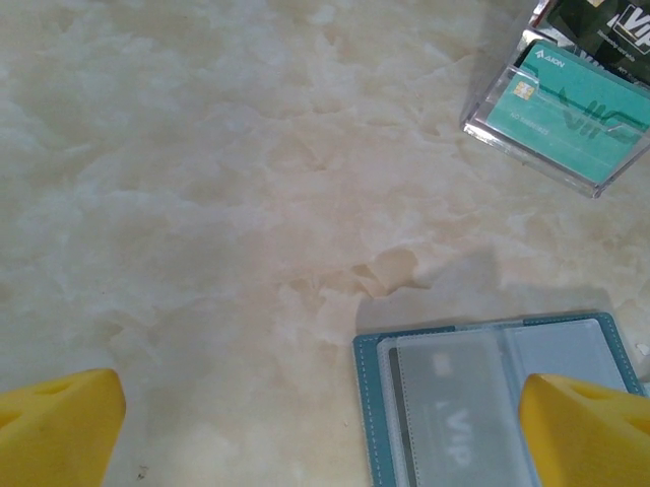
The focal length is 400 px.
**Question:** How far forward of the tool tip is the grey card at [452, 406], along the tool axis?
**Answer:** Approx. 73 mm.

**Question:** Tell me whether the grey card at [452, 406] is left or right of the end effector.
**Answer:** I'd say right.

